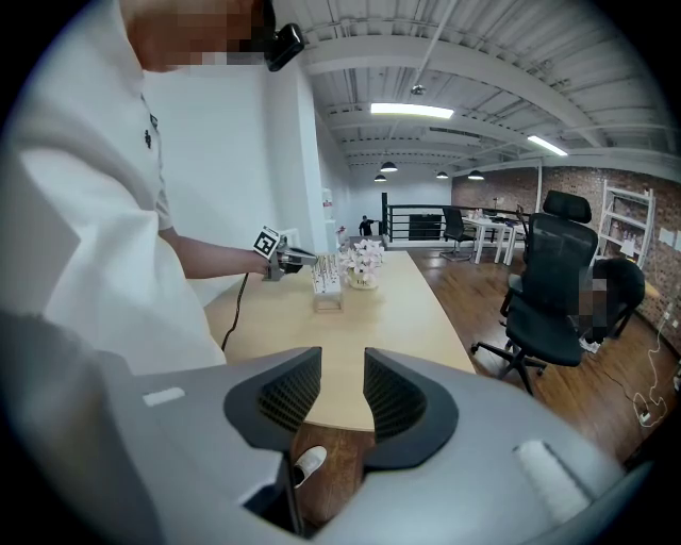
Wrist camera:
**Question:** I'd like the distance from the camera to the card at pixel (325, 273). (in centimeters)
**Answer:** approximately 50.1cm

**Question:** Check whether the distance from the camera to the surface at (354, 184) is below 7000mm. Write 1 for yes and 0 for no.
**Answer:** 1

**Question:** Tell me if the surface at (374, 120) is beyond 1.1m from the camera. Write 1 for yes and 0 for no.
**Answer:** 1

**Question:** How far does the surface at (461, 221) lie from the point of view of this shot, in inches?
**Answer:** approximately 86.4in

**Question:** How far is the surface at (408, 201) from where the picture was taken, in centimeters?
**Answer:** approximately 484.5cm

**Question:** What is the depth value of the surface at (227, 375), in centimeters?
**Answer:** approximately 6.0cm

